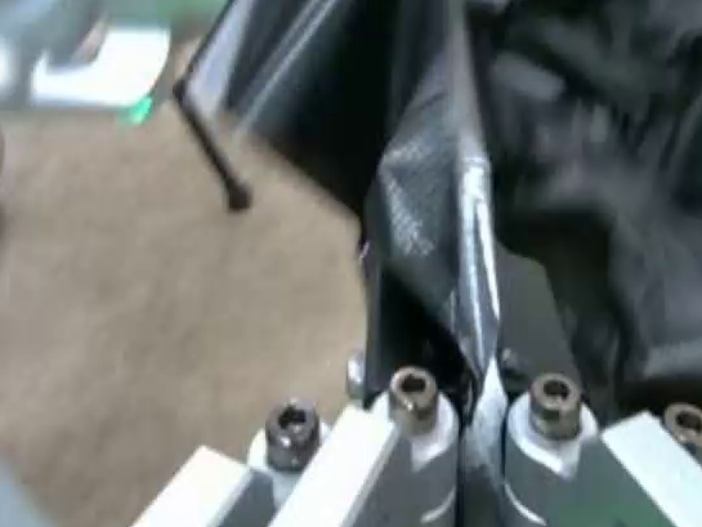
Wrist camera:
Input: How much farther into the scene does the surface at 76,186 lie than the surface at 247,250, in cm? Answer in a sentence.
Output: The depth of the surface at 76,186 exceeds that of the surface at 247,250 by 12.2 cm.
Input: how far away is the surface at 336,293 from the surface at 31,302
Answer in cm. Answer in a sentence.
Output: The distance from the surface at 31,302 to the surface at 336,293 is 36.6 cm.
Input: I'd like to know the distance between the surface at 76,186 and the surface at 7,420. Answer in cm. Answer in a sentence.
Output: The surface at 7,420 lies at a distance from the surface at 76,186 of about 31.6 cm.
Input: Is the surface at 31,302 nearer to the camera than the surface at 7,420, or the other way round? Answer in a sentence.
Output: Between the surface at 31,302 and the surface at 7,420, the nearer to the camera turns out to be the surface at 7,420.
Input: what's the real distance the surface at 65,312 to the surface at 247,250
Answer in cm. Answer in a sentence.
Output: Measured point to point, the surface at 65,312 and the surface at 247,250 are 21.4 cm apart.
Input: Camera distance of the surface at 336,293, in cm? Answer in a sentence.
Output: Judging by eye, the surface at 336,293 is 74.6 cm from the camera.
